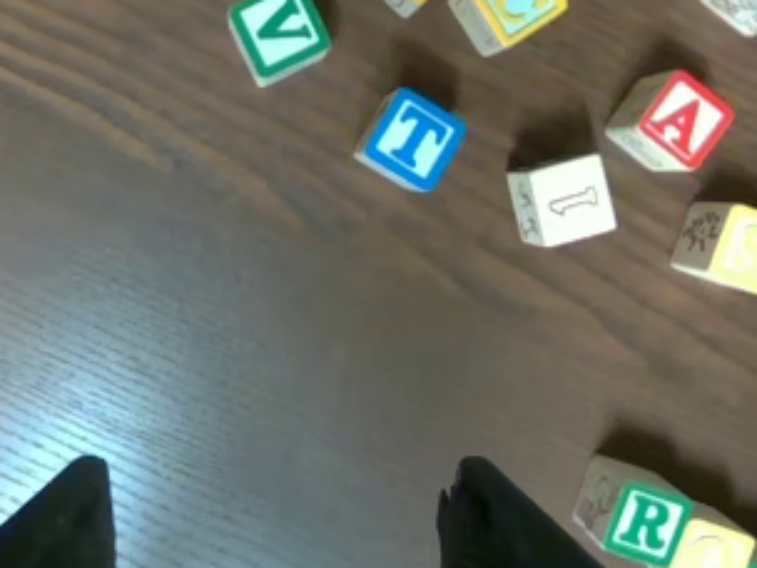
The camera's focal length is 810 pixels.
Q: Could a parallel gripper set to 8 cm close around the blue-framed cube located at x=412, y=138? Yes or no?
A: Yes.
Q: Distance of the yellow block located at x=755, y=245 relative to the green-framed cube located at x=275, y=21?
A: Roughly 20.5 cm.
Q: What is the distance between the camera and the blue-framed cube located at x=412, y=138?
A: Roughly 30.6 cm.
